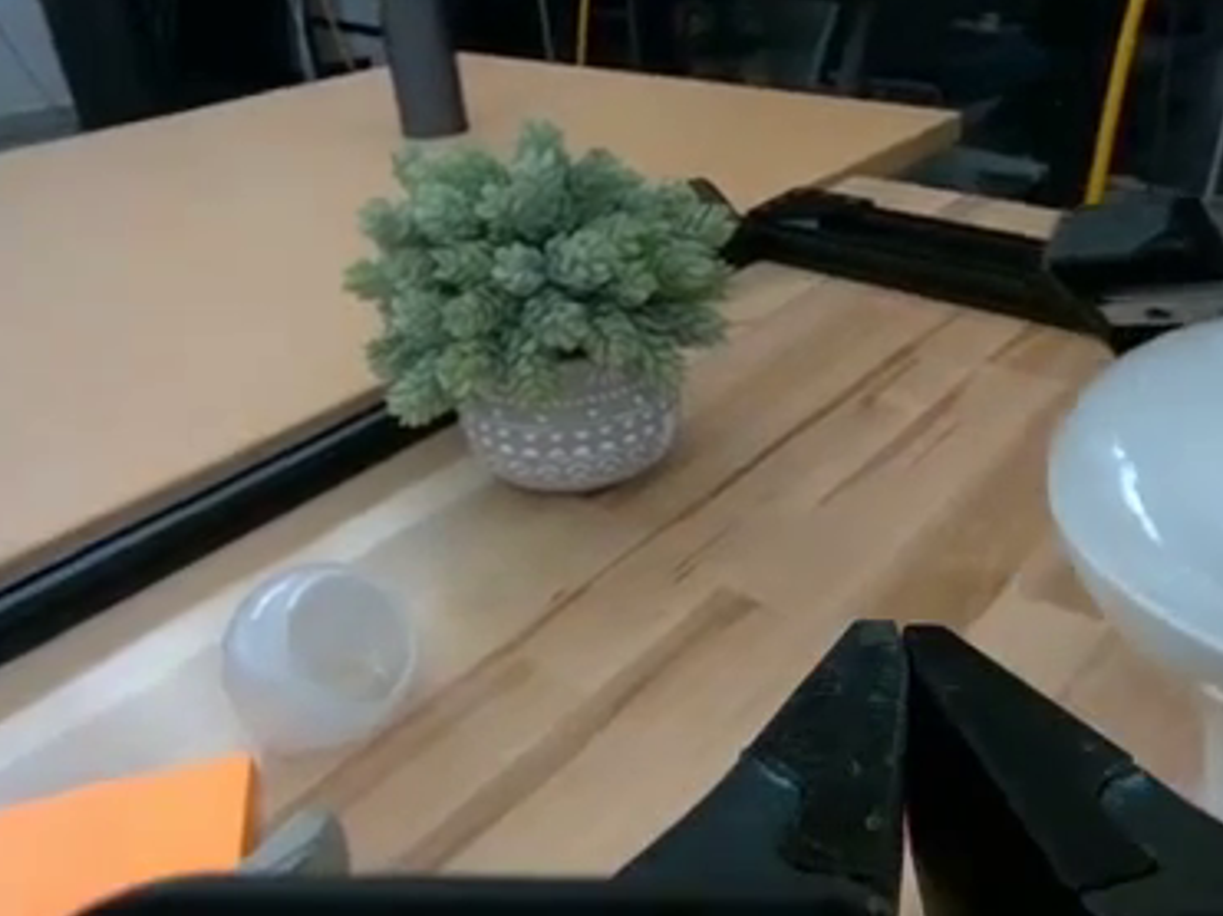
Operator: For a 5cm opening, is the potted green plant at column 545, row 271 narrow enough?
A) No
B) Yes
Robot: A
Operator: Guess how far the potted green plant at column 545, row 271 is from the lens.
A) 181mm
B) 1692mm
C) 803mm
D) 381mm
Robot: D
